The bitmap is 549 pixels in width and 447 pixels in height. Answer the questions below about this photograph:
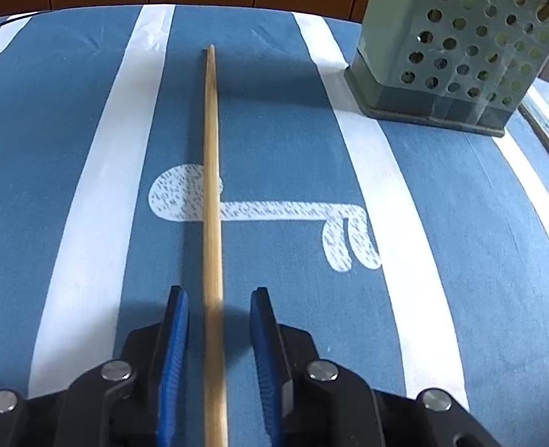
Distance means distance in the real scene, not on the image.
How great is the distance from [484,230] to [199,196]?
14.9 cm

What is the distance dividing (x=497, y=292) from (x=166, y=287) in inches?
5.93

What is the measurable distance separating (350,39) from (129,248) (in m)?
0.256

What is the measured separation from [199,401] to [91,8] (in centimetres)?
31.7

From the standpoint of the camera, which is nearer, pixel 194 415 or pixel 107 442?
pixel 107 442

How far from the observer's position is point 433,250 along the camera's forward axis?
16.6 cm

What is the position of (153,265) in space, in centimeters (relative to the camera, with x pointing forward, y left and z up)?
(13.6, 4.5, -1.6)

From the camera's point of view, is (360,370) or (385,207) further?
(385,207)

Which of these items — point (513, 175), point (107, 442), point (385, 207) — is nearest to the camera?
point (107, 442)

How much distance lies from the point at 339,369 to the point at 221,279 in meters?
0.066

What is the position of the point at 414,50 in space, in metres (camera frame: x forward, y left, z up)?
(0.187, -0.082, 0.095)

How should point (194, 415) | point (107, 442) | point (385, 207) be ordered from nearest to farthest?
point (107, 442) < point (194, 415) < point (385, 207)

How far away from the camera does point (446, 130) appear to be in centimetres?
23.4

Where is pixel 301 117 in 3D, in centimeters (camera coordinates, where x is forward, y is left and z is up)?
(20.7, -1.6, 5.9)

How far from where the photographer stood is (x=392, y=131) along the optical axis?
0.217 meters

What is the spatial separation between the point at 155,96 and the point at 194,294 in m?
0.124

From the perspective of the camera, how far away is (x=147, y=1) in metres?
1.122

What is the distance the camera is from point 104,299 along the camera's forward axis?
0.123 meters

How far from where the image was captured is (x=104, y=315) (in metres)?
0.120

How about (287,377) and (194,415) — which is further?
(194,415)

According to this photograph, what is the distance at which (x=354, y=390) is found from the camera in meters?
0.074

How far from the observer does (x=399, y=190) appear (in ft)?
0.611

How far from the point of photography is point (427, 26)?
0.174 meters
